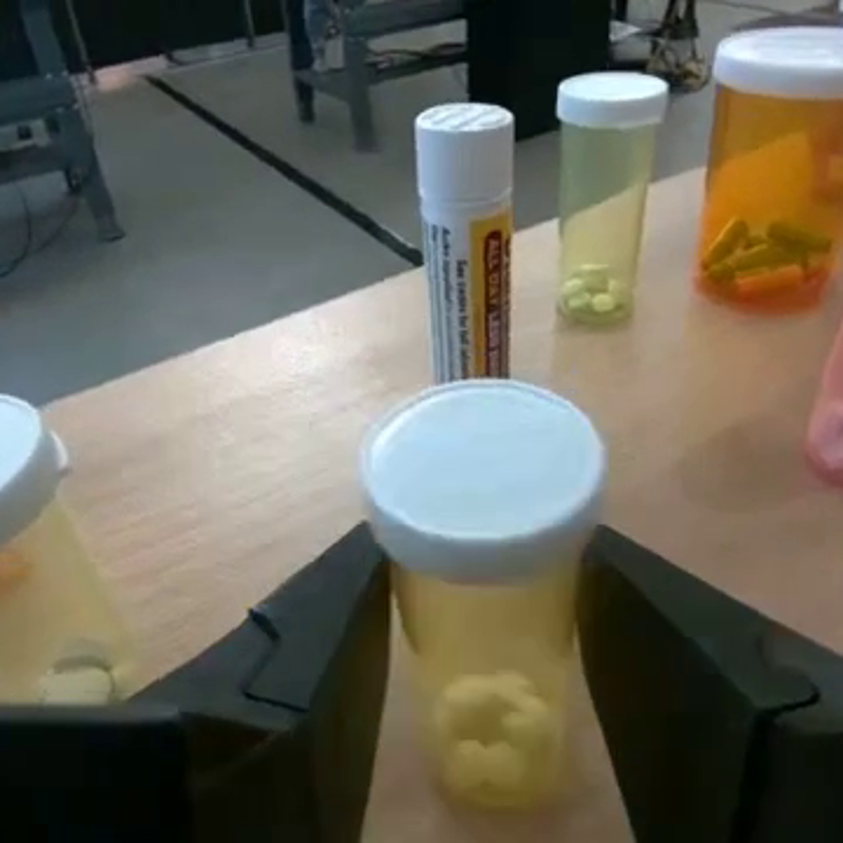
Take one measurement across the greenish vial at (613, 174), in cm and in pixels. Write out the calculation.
True size ≈ 6.5 cm
Edge pixels: (613, 73), (613, 321)
Apparent size = 321 − 73 = 248 px
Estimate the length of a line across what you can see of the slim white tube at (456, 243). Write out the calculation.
True size ≈ 1.7 cm
Edge pixels: (422, 243), (509, 243)
Apparent size = 509 − 422 = 87 px
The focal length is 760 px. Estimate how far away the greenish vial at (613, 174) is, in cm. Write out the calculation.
Depth = focal length × true size / apparent size = 760 × 6.5 / 248 = 19.9 cm
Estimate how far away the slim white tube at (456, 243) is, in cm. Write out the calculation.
Depth = focal length × true size / apparent size = 760 × 1.7 / 87 = 14.9 cm
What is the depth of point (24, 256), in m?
2.594
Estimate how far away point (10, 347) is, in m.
2.152
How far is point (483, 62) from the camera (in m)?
3.019
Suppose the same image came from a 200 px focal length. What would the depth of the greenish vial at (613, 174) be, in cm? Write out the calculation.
Depth = focal length × true size / apparent size = 200 × 6.5 / 248 = 5.2 cm
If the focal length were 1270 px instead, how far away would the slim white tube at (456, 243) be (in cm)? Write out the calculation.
Depth = focal length × true size / apparent size = 1270 × 1.7 / 87 = 24.8 cm
